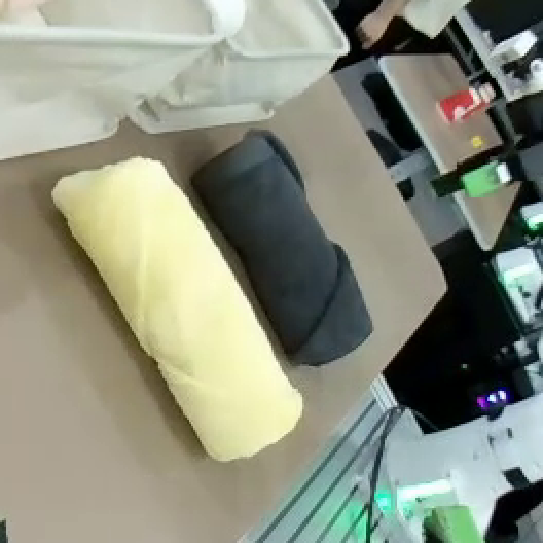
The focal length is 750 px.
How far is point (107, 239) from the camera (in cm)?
48.2
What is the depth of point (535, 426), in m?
0.90
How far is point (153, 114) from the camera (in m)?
0.64
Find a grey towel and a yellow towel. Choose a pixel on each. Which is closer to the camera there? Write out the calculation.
Grey towel: pixel (247, 188), depth ≈ 62.3 cm
Yellow towel: pixel (161, 266), depth ≈ 48.2 cm
Depths: 48.2 < 62.3
Answer: yellow towel
